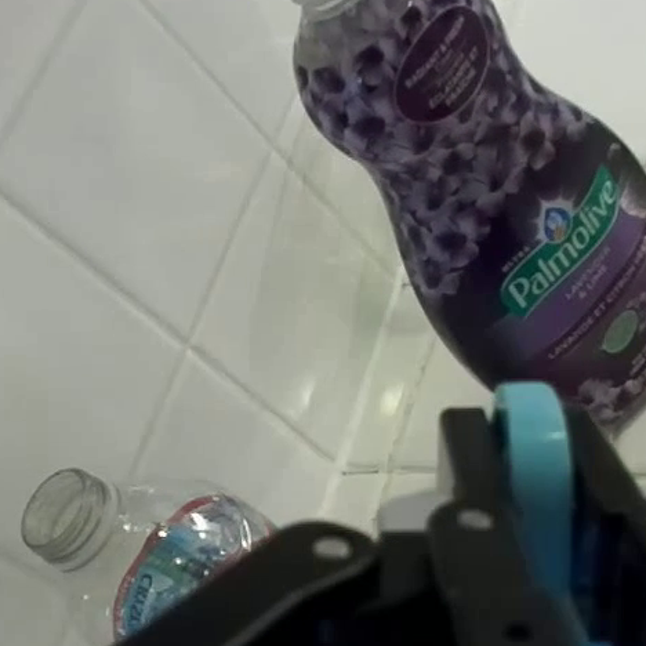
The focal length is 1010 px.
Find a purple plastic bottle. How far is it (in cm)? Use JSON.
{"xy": [534, 231], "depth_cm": 35.5}
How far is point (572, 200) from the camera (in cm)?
35.9
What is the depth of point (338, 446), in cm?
50.7
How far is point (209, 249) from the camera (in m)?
0.447
